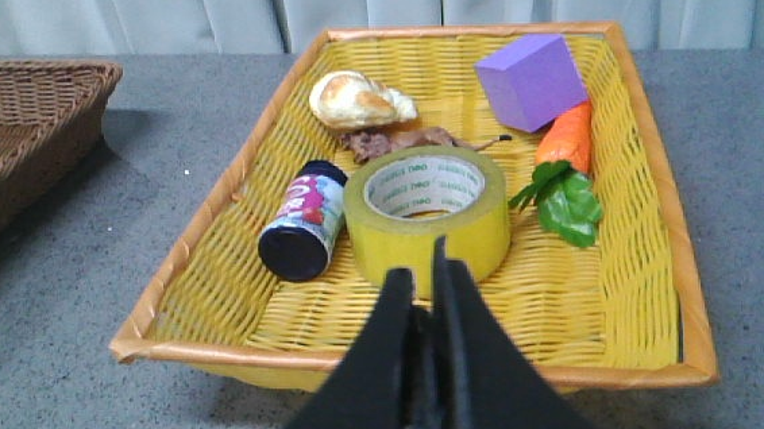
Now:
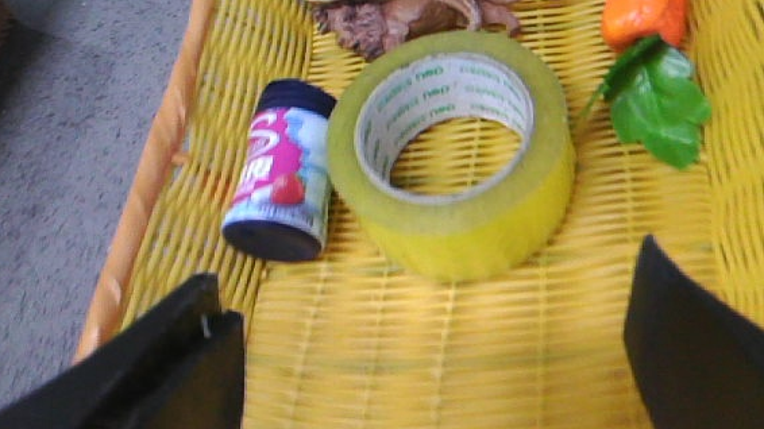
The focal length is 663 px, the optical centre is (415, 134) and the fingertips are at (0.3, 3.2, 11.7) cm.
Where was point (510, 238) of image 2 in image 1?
[462, 254]
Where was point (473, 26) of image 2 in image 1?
[450, 146]
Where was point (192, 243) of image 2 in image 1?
[235, 248]
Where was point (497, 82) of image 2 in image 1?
[462, 176]
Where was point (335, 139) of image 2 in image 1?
[350, 189]
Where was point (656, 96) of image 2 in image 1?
[568, 203]
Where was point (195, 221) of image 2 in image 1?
[239, 236]
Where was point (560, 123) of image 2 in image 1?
[502, 190]
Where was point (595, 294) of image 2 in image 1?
[519, 310]
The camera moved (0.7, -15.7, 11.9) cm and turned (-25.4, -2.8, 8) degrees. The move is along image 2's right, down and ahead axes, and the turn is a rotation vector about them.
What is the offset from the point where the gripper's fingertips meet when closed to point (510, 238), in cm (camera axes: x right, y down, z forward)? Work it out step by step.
In image 1: (462, 254)
Lens distortion: small
With the camera's turn undone = (462, 254) rotated by (25.4, 2.8, -8) degrees = (492, -55)
Disparity in y = -55 - 238 = -293 px
Pixels from centre = -55 - 134 = -189 px
Depth = (focal length * move down - pixels from centre * move ahead) / disparity = (663 * (-15.7) - (-189) * 11.9) / (-293) = (-10409.1 - (-2249.1)) / (-293) = -8160 / (-293) = 27.8 cm
Right of the camera = (x - centre x) * depth / focal length = (510 - 415) * 27.8 / 663 = 4.0 cm
Down from the camera = (y - centre y) * depth / focal length = (238 - 134) * 27.8 / 663 = 4.4 cm
From the fingertips = (right, down, depth) - fingertips = (4.0, 4.4, 27.8) - (0.3, 3.2, 11.7) = (3.7, 1.2, 16.1) cm
Is that point where the fingertips would close? no
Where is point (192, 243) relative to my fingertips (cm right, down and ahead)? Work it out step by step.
In image 1: (235, 248)
Lens distortion: small
With the camera's turn undone = (235, 248) rotated by (25.4, 2.8, -8) degrees = (264, -28)
Disparity in y = -28 - 243 = -271 px
Pixels from centre = -28 - 134 = -162 px
Depth = (focal length * move down - pixels from centre * move ahead) / disparity = (663 * (-15.7) - (-162) * 11.9) / (-271) = (-10409.1 - (-1927.8)) / (-271) = -8481.3 / (-271) = 31.3 cm
Right of the camera = (x - centre x) * depth / focal length = (192 - 415) * 31.3 / 663 = -10.5 cm
Down from the camera = (y - centre y) * depth / focal length = (243 - 134) * 31.3 / 663 = 5.1 cm
From the fingertips = (right, down, depth) - fingertips = (-10.5, 5.1, 31.3) - (0.3, 3.2, 11.7) = (-10.8, 1.9, 19.6) cm
Is that point where the fingertips would close? no
